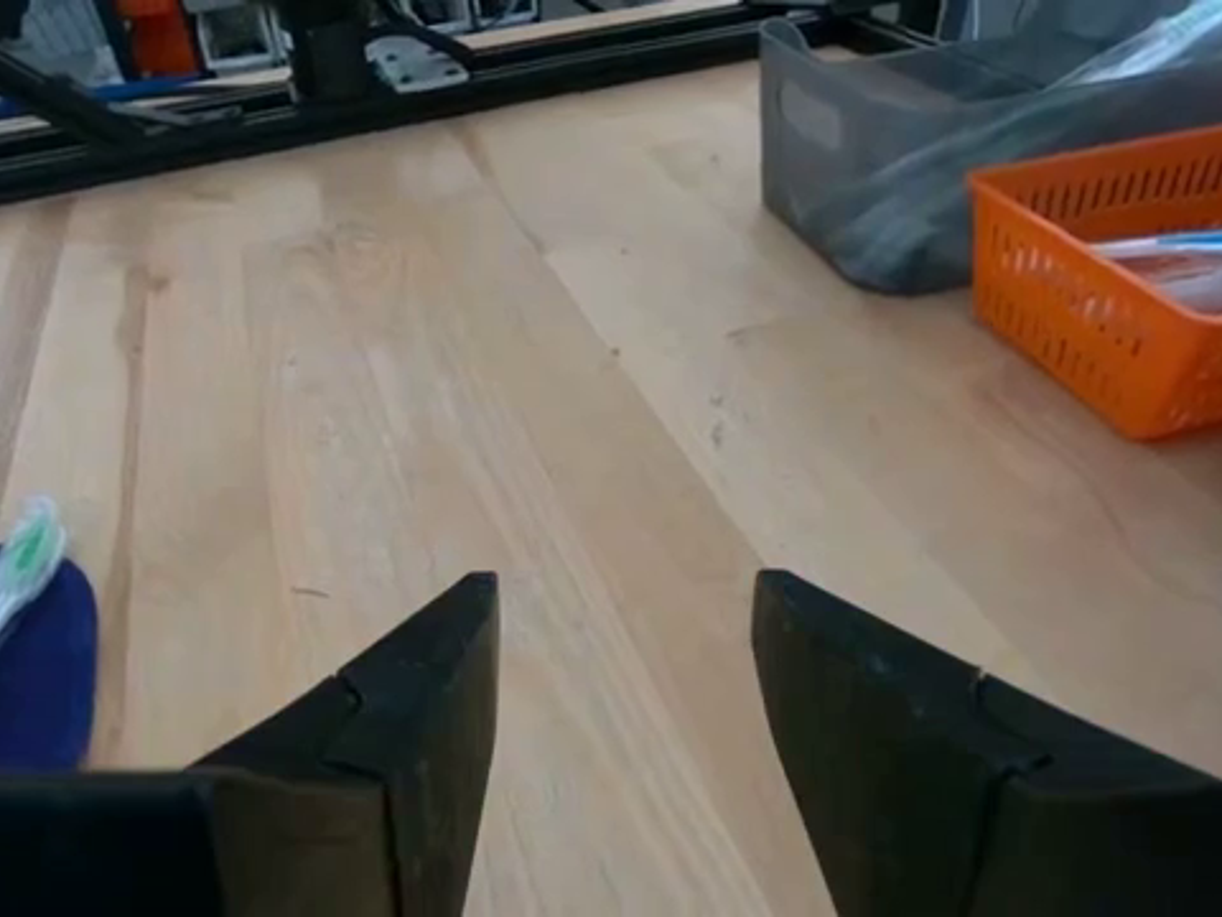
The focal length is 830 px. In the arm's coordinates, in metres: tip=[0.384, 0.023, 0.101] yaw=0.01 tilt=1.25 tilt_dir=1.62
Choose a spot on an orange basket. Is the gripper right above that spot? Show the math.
Orange basket: pixel (1151, 255)
Where the gripper would land: below the picture
Error right in the picture ≈ 0.193 m
Error up in the picture ≈ 0.188 m
Picture right, in the arm's axes = (cos(yaw), sin(yaw)) = (cos(0.01), sin(0.01)) = (1.000, 0.010)
Picture up, in the arm's axes = (-sin(yaw), cos(yaw)) = (-0.010, 1.000)
Move = error right · picture right + error up · picture up = 0.193 · (1.000, 0.010) + 0.188 · (-0.010, 1.000) = (0.191, 0.190) m
New position = tip + move = (0.384, 0.023) + (0.191, 0.190) = (0.575, 0.213) m
Distance to move = √(0.191² + 0.190²) = 0.269 m
Lined up (within 0.02 m)? 0.269 ≥ 0.02, so no
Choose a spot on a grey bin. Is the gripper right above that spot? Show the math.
Grey bin: pixel (922, 141)
Where the gripper would land: below the picture
Error right in the picture ≈ 0.129 m
Error up in the picture ≈ 0.242 m
Picture right, in the arm's axes = (cos(yaw), sin(yaw)) = (cos(0.01), sin(0.01)) = (1.000, 0.010)
Picture up, in the arm's axes = (-sin(yaw), cos(yaw)) = (-0.010, 1.000)
Move = error right · picture right + error up · picture up = 0.129 · (1.000, 0.010) + 0.242 · (-0.010, 1.000) = (0.127, 0.243) m
New position = tip + move = (0.384, 0.023) + (0.127, 0.243) = (0.511, 0.266) m
Distance to move = √(0.127² + 0.243²) = 0.274 m
Lined up (within 0.02 m)? 0.274 ≥ 0.02, so no
